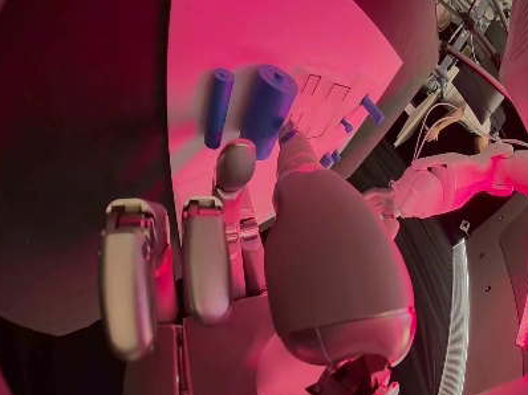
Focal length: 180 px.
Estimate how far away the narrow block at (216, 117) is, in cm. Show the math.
Real span ≈ 5.0 cm
Edge pixels: (213, 149), (223, 69)
Span in pixels = sqrt((223 - 213)^2 + (149 - 69)^2) = 81 px
Depth = focal length * real span / span in pixels = 180 * 5.0 / 81 = 11.1 cm
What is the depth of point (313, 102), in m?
0.172
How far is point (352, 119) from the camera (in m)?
0.303
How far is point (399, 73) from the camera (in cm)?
30.0
